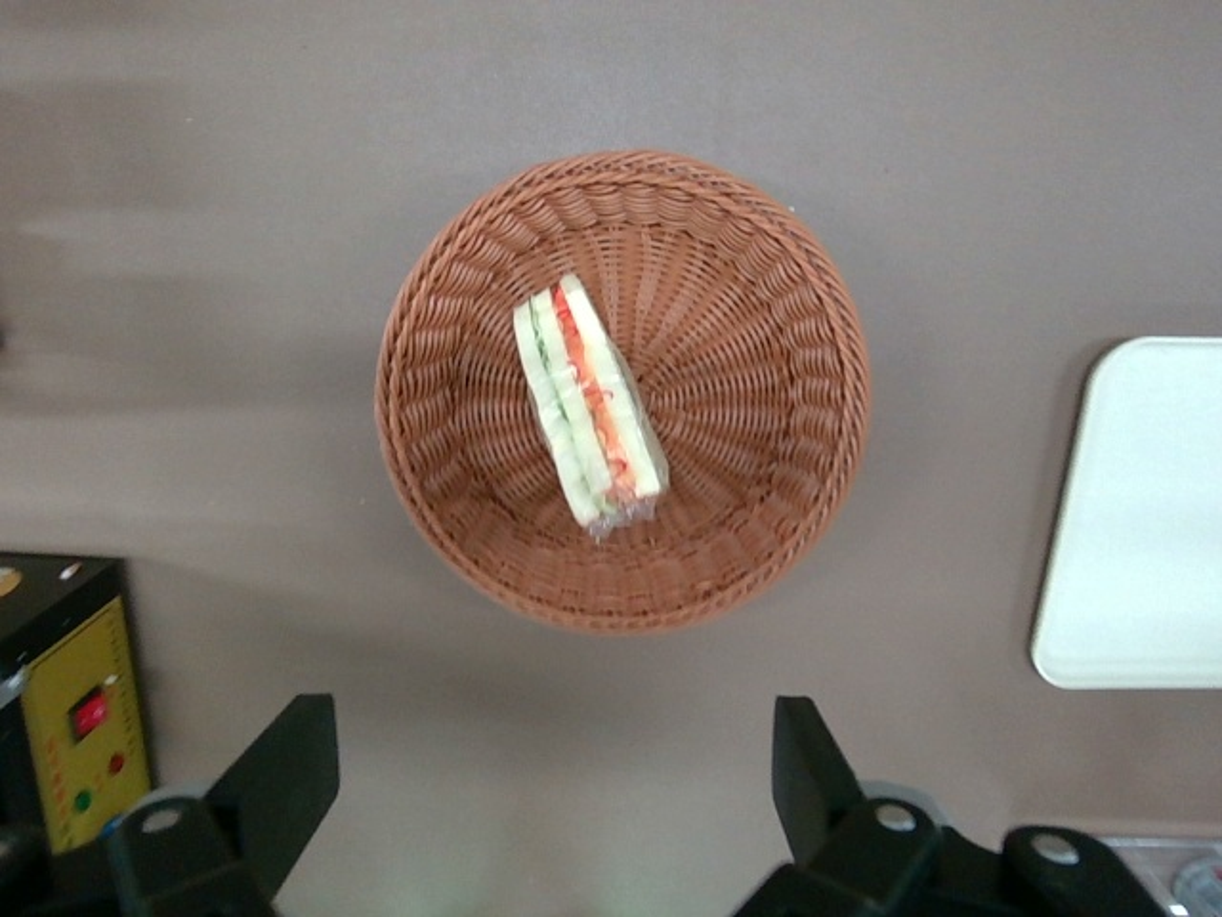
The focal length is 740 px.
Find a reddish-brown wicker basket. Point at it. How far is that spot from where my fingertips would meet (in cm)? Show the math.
Where the fingertips would meet: at (561, 706), depth: about 16.3 cm
Reddish-brown wicker basket: at (764, 383), depth: about 48.0 cm
Ahead = object depth - fingertip depth = 48.0 - 16.3 = 31.7 cm
Right of the fingertips: about 10.8 cm
Down from the fingertips: about -10.8 cm
Total distance = sqrt(ahead^2 + right^2 + down^2) = sqrt(31.7^2 + 10.8^2 + (-10.8)^2) = 35.2 cm
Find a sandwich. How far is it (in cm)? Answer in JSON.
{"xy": [583, 407], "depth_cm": 39.7}
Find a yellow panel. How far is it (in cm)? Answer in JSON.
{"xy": [79, 715], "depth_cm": 47.4}
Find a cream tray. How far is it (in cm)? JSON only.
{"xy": [1146, 516], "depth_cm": 52.8}
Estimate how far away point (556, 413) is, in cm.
40.3
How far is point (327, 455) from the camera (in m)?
0.504
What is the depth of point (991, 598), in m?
0.549
